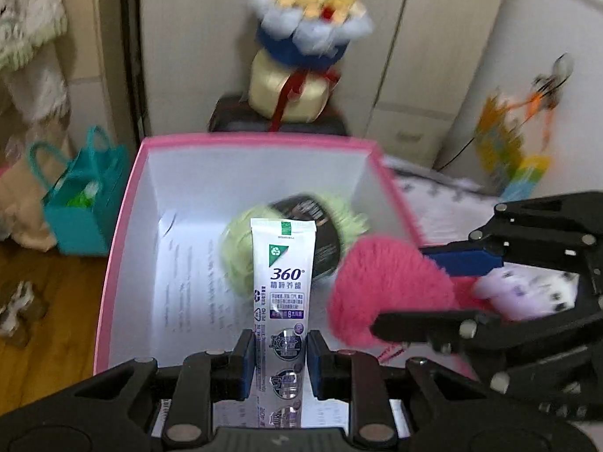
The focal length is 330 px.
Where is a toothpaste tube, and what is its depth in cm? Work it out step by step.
Position in the image: (283, 244)
Endpoints: (254, 323), (307, 323)
Apparent size = 307 - 254 = 53 px
Actual size ~ 2.4 cm
Distance from the camera = focal length * actual size / apparent size = 330 * 2.4 / 53 = 14.9 cm
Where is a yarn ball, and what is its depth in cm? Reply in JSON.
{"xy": [383, 274], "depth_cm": 14.7}
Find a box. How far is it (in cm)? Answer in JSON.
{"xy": [168, 306], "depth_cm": 27.3}
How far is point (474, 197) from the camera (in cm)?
48.0
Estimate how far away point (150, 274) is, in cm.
27.3
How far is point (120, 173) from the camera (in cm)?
86.5
